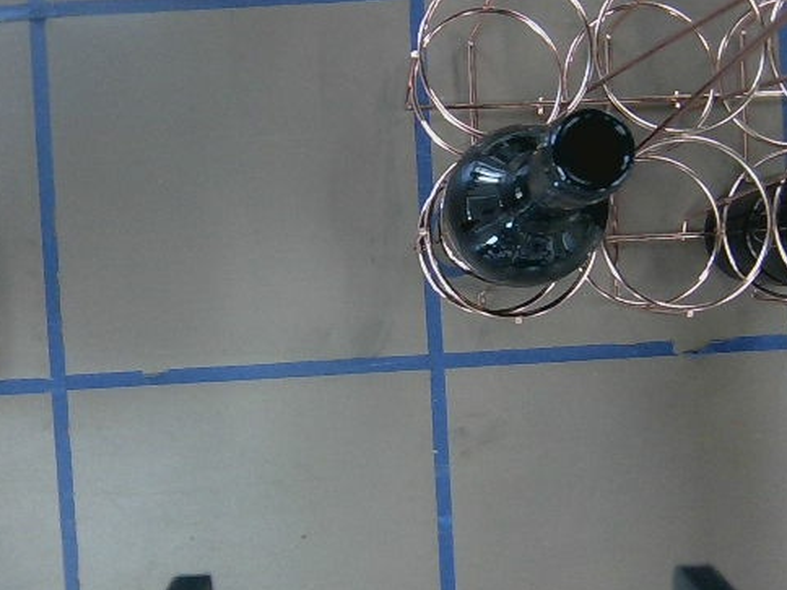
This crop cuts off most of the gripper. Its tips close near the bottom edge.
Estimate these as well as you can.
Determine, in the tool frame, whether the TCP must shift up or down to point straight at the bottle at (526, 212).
up
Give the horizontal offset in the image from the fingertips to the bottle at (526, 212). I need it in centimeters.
right 4.5
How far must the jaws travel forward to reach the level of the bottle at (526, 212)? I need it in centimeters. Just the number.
15.0
